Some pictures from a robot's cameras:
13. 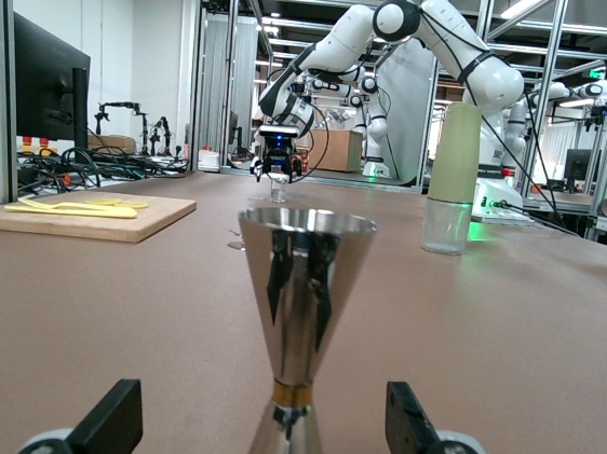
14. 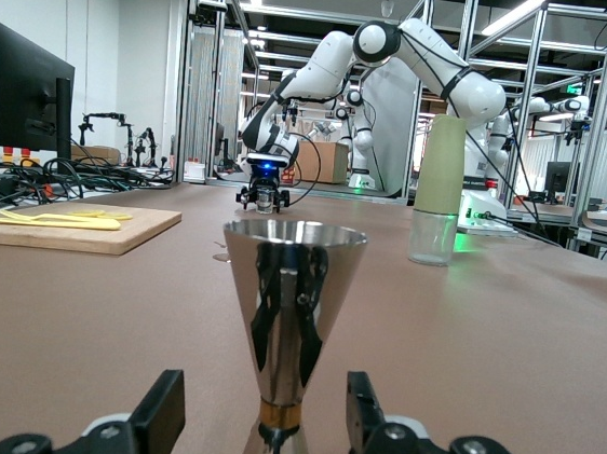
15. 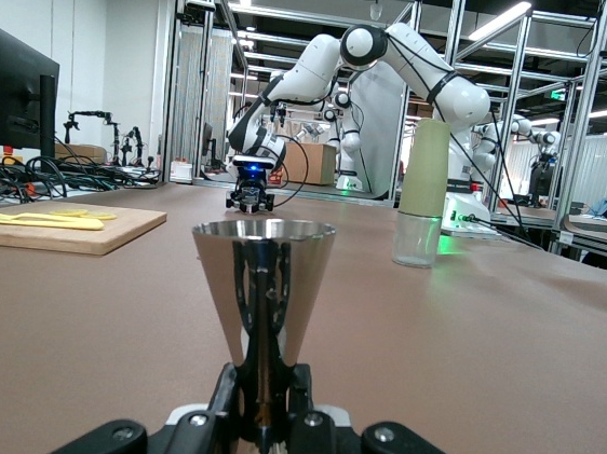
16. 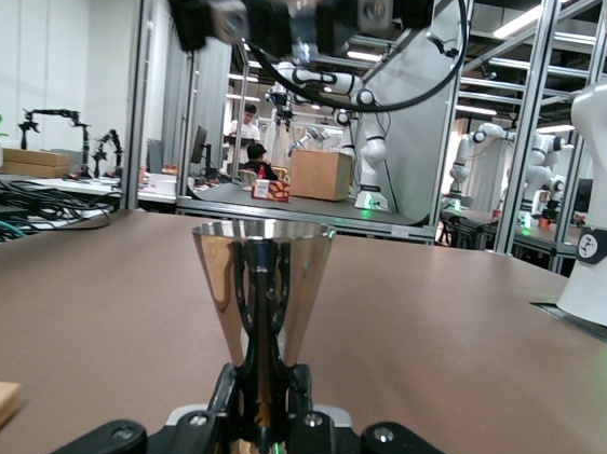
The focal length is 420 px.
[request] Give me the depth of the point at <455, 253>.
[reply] 122.9 centimeters
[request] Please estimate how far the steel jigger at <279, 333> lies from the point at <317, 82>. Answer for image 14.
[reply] 112.2 centimeters
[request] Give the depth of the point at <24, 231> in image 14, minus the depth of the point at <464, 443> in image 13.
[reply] 42.1 centimeters
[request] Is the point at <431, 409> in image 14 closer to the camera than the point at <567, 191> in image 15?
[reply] yes
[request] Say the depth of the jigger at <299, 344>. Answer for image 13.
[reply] 13.9 centimeters
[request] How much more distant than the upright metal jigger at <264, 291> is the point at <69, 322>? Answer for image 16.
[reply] 29.7 centimeters
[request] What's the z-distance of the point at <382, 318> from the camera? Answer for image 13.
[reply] 37.1 centimeters
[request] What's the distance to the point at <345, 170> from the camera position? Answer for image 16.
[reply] 288.7 centimeters
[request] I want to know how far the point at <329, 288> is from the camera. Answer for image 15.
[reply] 49.7 centimeters
